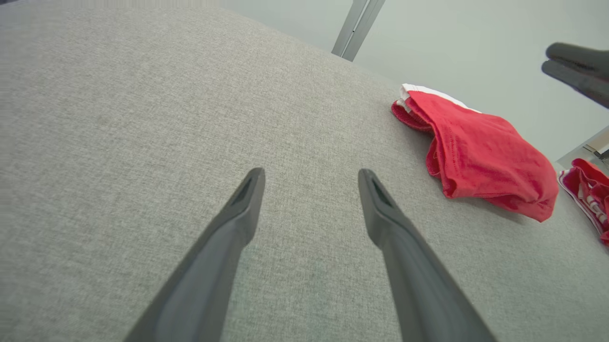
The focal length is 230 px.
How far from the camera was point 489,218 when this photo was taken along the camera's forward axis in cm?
23.6

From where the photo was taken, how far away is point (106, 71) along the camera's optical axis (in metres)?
0.186

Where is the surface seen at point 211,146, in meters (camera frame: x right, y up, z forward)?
(-0.070, 0.012, 0.174)

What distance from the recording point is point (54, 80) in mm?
163

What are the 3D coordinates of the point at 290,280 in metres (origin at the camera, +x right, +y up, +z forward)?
(-0.008, -0.072, 0.140)

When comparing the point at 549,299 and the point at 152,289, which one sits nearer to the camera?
the point at 152,289

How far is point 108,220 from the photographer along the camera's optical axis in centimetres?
12.4

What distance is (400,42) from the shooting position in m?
0.656

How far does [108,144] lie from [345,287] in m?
0.181

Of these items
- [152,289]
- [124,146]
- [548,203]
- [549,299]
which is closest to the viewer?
[152,289]

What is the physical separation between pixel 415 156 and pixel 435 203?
0.059 metres

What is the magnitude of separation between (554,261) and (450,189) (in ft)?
0.500

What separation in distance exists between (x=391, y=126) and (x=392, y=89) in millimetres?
131

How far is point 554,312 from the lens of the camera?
0.196m

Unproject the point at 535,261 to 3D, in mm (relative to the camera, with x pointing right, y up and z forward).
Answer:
(236, -102, 223)

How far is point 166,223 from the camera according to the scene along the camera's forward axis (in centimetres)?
13.4

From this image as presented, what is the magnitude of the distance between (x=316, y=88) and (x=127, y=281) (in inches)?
9.74

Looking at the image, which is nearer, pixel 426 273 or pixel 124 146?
pixel 426 273

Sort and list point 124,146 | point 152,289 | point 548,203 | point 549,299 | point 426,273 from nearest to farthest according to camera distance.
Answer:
point 426,273 → point 152,289 → point 124,146 → point 549,299 → point 548,203

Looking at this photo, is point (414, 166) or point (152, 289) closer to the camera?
point (152, 289)

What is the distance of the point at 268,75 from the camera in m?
0.261

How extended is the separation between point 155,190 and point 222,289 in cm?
10.6

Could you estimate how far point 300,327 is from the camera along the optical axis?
5.08 inches
